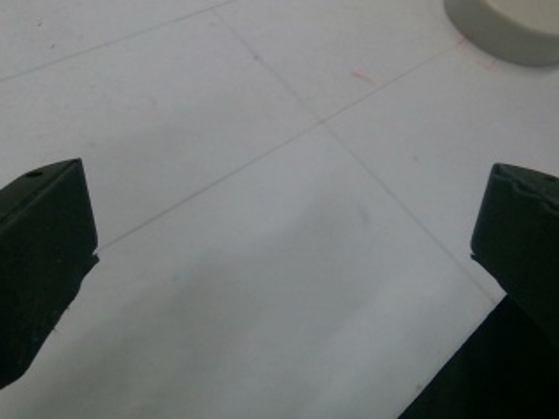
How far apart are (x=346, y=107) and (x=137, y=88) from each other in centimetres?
10.1

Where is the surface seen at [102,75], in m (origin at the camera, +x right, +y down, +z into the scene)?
(-0.083, -0.062, 0.173)

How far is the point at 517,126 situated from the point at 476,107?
0.080 ft

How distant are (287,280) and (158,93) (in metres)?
0.10

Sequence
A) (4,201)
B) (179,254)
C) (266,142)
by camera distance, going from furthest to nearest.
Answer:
(266,142), (179,254), (4,201)

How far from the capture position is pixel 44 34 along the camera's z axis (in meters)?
0.18

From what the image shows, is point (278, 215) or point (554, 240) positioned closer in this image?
point (554, 240)

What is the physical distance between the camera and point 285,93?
18.5 cm

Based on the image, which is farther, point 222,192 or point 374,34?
point 374,34

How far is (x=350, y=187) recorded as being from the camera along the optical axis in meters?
0.17

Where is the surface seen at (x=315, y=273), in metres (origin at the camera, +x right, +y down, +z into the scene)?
(0.014, 0.025, 0.147)

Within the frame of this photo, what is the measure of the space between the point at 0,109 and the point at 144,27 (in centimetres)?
7.9

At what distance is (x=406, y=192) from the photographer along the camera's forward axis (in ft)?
0.57

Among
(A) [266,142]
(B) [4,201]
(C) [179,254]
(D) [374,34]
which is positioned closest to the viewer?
(B) [4,201]

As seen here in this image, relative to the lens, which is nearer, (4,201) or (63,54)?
(4,201)

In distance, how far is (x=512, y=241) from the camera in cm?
7.4

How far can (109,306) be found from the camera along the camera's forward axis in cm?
12.7

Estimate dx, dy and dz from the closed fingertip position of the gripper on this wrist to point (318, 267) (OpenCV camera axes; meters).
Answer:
(0.016, 0.027, 0.040)

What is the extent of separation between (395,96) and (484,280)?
0.326ft

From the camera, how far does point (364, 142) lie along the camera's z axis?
182 mm

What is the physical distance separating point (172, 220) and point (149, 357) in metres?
0.05

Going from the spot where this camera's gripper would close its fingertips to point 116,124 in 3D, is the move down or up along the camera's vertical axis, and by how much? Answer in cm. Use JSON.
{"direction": "up", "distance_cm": 3.2}

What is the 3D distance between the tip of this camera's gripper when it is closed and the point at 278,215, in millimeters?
48

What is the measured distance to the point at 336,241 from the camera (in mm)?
155

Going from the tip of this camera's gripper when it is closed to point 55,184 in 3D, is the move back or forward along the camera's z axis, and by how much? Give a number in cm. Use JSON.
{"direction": "back", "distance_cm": 3.8}

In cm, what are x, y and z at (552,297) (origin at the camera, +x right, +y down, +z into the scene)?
(4.7, 1.5, 6.7)

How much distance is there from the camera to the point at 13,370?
0.06 m
